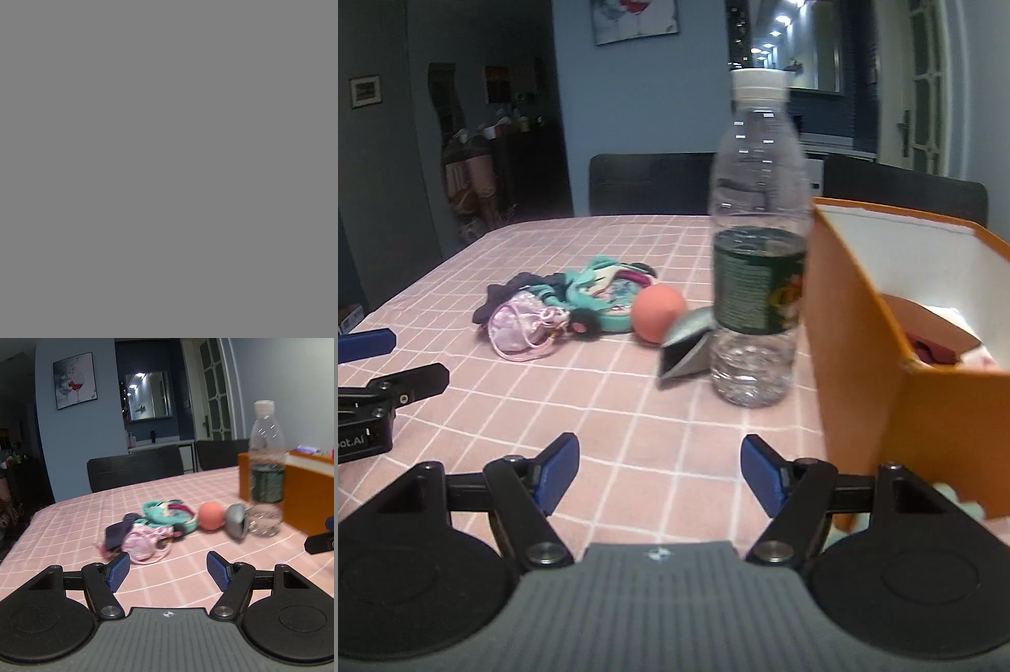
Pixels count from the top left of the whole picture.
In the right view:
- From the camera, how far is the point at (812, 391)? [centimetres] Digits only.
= 27.7
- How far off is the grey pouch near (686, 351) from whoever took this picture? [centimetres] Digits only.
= 28.6
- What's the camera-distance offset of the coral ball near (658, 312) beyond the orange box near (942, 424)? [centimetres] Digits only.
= 19.5
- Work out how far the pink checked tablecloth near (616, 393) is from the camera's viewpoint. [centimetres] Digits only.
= 29.0
